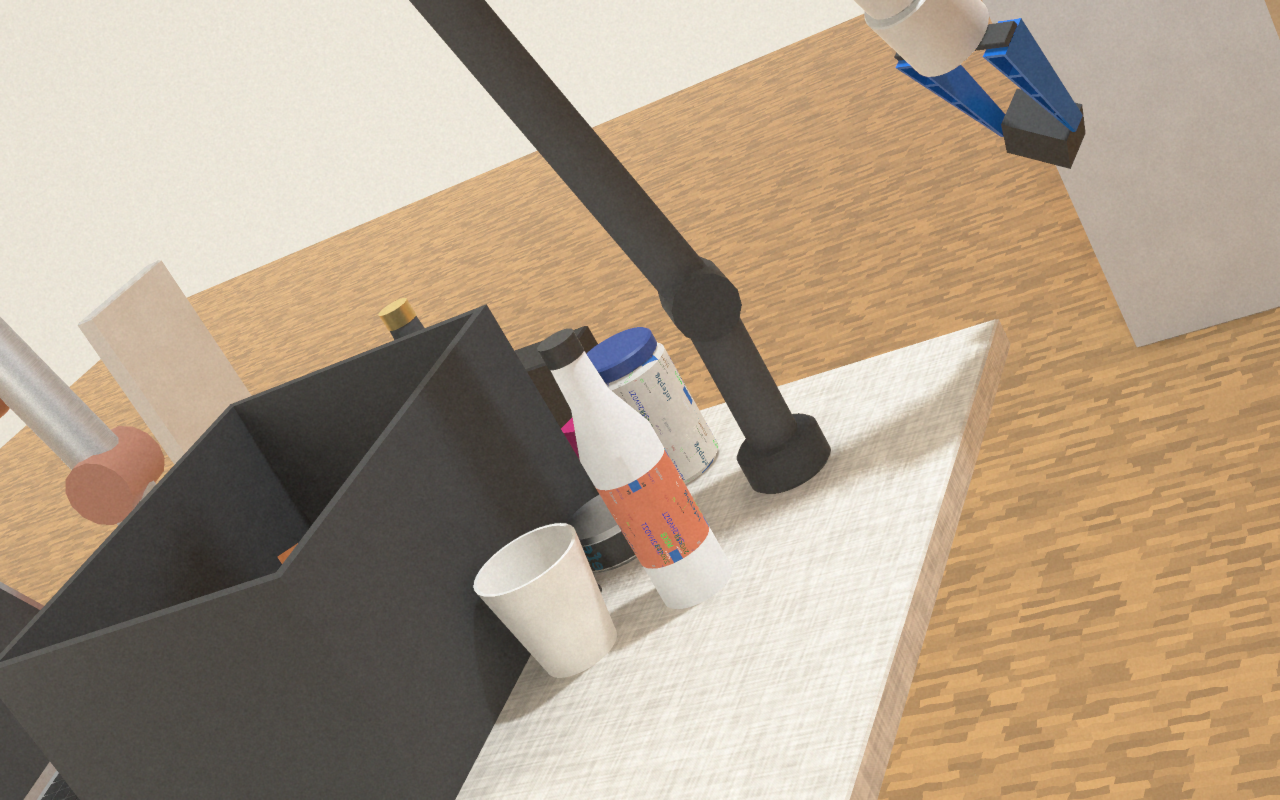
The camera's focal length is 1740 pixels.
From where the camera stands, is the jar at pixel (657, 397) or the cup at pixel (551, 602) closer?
I'd say the cup.
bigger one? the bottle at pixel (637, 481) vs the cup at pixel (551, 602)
It's the bottle.
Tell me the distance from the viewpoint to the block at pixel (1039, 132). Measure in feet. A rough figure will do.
It's roughly 5 ft from the lens.
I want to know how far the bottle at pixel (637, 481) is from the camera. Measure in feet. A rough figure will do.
The depth is 4 ft.
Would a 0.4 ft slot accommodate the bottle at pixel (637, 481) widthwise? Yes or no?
Yes
